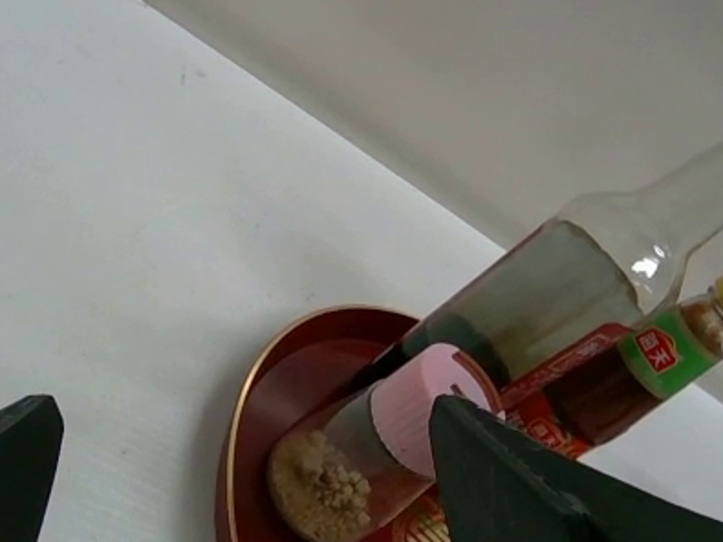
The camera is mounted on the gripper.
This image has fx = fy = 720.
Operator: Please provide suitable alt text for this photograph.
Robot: Two bottles and a capped jar stand together in a round red container on a white surface.
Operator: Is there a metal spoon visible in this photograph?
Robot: No, there is no metal spoon visible in this photograph.
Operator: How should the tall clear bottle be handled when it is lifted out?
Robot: It should be gripped firmly and kept upright, as it contains liquid and may be made of glass.
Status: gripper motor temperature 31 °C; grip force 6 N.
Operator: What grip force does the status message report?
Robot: 6 N
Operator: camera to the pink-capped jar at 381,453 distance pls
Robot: 296mm
